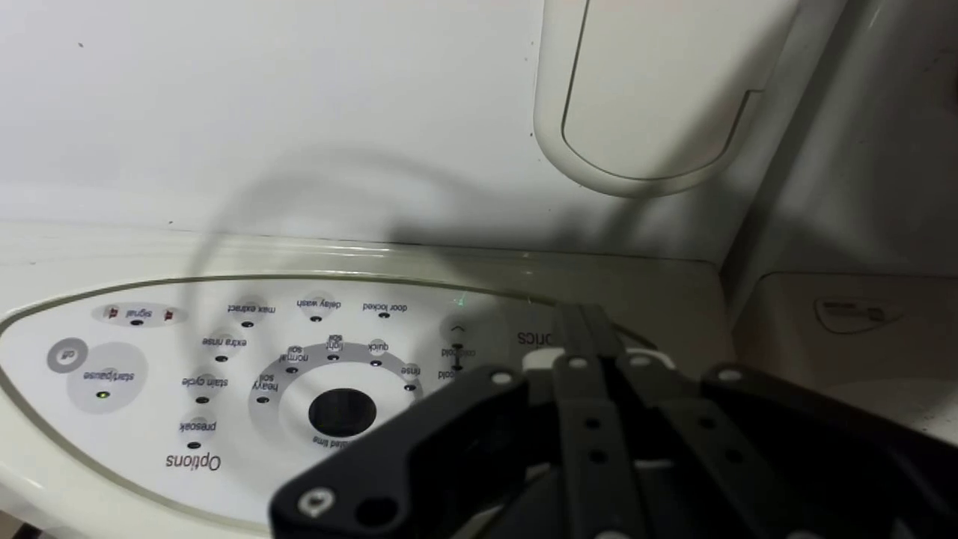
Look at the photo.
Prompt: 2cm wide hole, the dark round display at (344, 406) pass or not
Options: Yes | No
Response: No

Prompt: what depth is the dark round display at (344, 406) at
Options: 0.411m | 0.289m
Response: 0.289m

